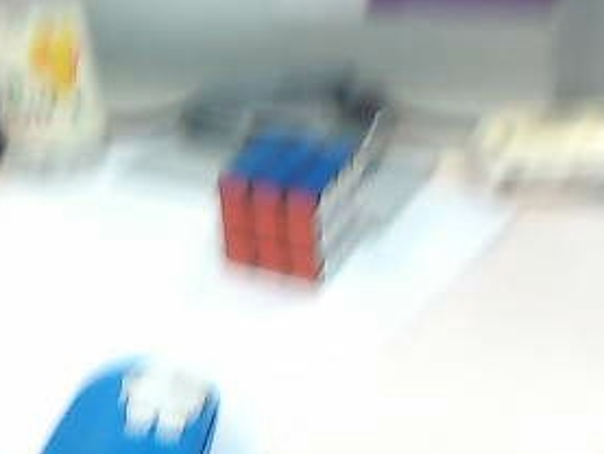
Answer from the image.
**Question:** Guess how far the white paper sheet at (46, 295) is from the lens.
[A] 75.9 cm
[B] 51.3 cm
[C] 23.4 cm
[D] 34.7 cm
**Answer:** B

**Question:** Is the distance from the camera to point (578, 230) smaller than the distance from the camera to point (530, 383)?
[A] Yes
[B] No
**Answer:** B

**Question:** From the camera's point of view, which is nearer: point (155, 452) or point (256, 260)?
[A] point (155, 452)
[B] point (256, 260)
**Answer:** A

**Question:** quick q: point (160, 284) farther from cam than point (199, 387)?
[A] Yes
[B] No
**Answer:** A

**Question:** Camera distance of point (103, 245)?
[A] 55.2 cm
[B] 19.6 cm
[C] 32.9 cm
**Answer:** A

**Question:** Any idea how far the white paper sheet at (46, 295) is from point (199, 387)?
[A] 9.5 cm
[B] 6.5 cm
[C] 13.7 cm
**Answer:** C

